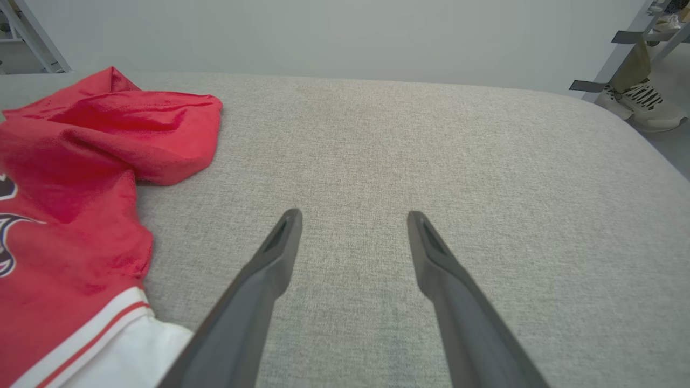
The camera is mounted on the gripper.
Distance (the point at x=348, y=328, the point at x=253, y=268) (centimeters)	8.3
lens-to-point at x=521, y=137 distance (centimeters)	25.0
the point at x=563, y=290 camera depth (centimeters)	15.3
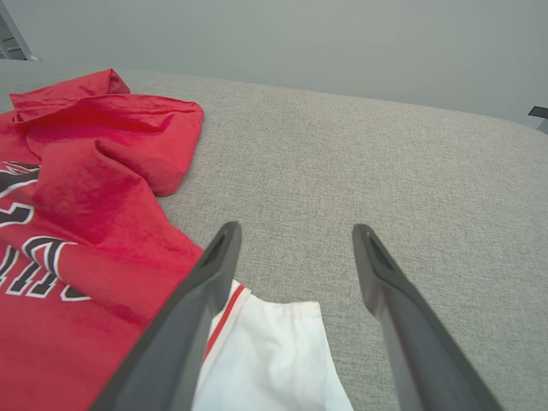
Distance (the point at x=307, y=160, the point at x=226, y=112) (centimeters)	11.8
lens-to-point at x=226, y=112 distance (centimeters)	32.0
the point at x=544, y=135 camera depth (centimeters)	35.0
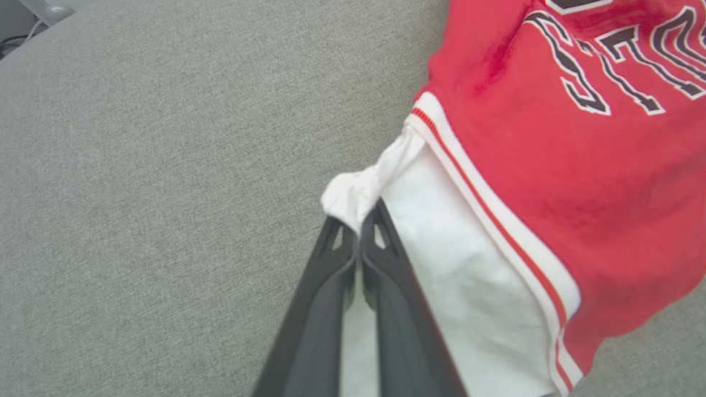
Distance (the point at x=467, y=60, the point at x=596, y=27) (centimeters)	9.2
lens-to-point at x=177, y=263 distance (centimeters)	21.0
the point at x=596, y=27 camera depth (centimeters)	21.0
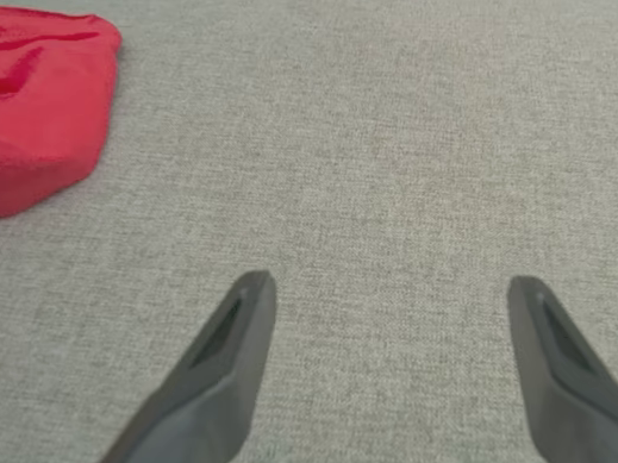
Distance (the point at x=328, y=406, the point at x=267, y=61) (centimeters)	16.7
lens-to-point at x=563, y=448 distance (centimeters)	7.9
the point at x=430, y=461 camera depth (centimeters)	14.1
